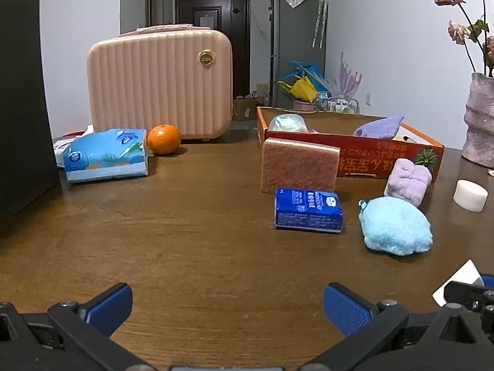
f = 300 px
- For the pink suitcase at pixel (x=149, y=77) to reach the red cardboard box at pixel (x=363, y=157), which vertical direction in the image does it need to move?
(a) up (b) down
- (b) down
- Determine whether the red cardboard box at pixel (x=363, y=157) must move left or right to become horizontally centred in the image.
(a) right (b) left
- (b) left
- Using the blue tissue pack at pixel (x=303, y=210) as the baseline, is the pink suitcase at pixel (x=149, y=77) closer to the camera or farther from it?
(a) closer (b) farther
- (b) farther
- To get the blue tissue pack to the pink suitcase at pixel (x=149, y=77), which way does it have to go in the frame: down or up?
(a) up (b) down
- (a) up
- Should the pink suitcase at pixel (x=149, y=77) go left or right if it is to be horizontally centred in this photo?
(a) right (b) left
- (a) right
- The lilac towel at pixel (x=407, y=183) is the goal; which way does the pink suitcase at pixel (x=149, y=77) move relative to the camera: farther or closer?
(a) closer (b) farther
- (a) closer
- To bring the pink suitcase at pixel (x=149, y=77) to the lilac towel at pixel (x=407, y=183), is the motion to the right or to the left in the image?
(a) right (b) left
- (a) right
